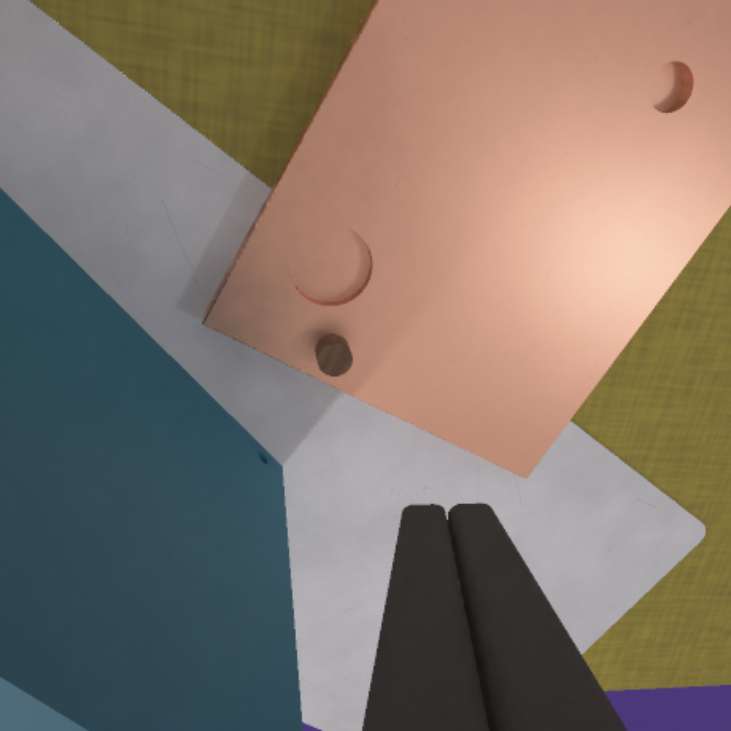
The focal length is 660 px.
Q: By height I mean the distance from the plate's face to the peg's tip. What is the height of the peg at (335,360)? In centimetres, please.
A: 1 cm
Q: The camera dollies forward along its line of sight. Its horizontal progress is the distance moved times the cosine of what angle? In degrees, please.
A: 65 deg
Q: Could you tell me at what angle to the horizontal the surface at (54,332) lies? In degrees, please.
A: 90 deg
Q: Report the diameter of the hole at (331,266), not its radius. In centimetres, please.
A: 3 cm
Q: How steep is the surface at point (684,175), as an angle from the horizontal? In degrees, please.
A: 0 deg
